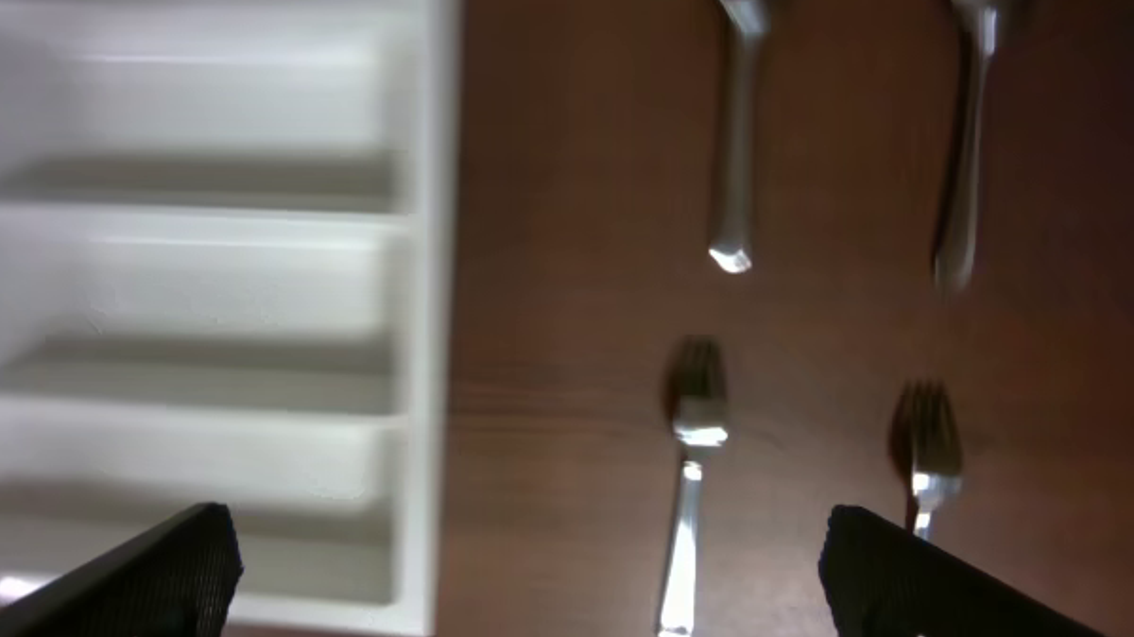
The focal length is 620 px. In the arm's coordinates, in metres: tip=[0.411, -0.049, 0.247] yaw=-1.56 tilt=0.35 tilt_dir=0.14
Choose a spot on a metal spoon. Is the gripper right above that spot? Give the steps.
Metal spoon: pixel (993, 6)
Spot straight below the gripper: (546, 334)
Error right in the picture: about 0.226 m
Error up in the picture: about 0.174 m
Picture right, in the arm's axes = (cos(yaw), sin(yaw)) = (cos(-1.56), sin(-1.56)) = (0.011, -1.000)
Picture up, in the arm's axes = (-sin(yaw), cos(yaw)) = (1.000, 0.011)
Move = error right * picture right + error up * picture up = 0.226 * (0.011, -1.000) + 0.174 * (1.000, 0.011) = (0.176, -0.224) m
New position = tip + move = (0.411, -0.049) + (0.176, -0.224) = (0.587, -0.273) m
Length of the move = sqrt(0.176^2 + (-0.224)^2) = 0.285 m
Lined up (within 0.02 m)? 0.285 >= 0.02, so no
